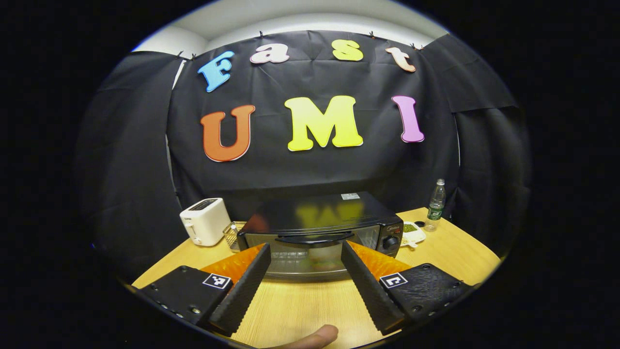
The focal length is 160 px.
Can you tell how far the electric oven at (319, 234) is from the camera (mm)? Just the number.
221
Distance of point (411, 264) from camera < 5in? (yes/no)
No.
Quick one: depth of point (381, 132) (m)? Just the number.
0.595
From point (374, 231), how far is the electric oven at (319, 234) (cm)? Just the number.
9.3
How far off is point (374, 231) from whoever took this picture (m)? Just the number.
0.226
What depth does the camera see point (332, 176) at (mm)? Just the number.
616
